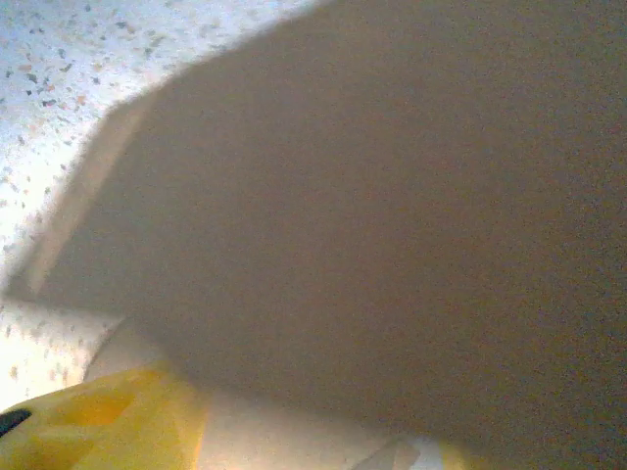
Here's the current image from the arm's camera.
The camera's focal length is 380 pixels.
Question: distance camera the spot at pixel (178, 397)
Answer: 7.4 cm

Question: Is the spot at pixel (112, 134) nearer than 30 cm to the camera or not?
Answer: Yes

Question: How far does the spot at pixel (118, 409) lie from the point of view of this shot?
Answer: 7.2 cm

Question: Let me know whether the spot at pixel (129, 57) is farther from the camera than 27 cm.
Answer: No

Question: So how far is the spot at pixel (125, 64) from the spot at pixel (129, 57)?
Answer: 0.3 cm

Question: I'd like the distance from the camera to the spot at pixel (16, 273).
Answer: 13.2 cm

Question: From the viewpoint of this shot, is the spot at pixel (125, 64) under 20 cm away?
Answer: Yes

